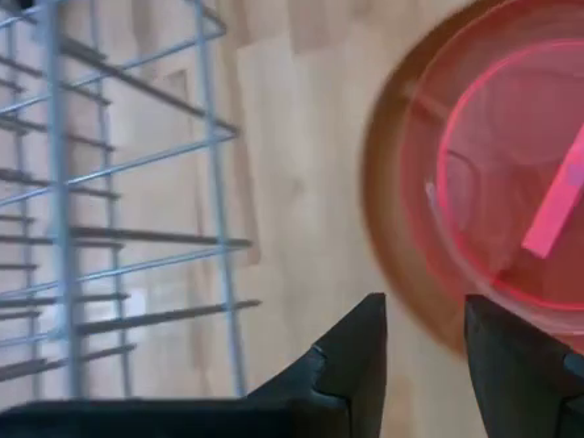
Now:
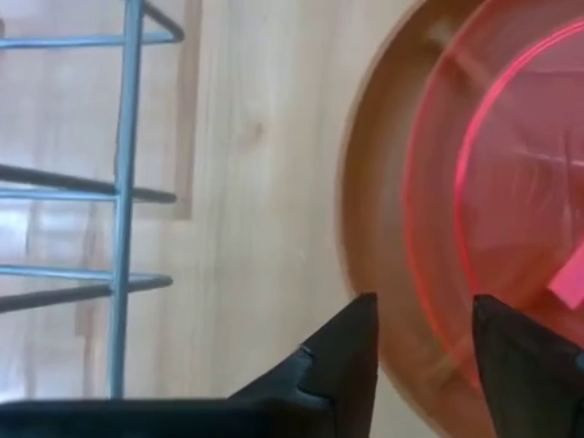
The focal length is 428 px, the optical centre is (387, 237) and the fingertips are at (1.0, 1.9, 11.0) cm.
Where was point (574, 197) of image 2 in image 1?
[523, 179]
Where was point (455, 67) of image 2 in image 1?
[422, 107]
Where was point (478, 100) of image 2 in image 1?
[442, 127]
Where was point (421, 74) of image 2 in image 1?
[401, 117]
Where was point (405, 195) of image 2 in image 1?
[405, 202]
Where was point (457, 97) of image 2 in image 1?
[427, 128]
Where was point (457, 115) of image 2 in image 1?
[429, 141]
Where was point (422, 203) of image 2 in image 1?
[417, 203]
